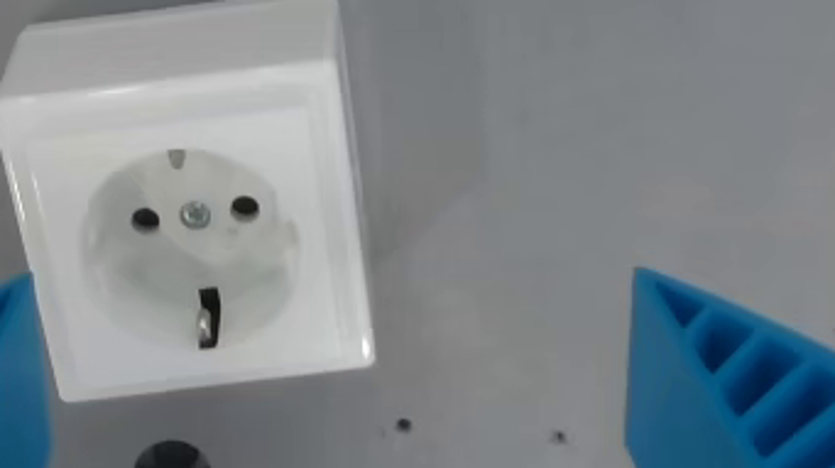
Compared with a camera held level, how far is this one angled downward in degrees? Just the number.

66

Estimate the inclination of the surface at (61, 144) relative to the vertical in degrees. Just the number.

84

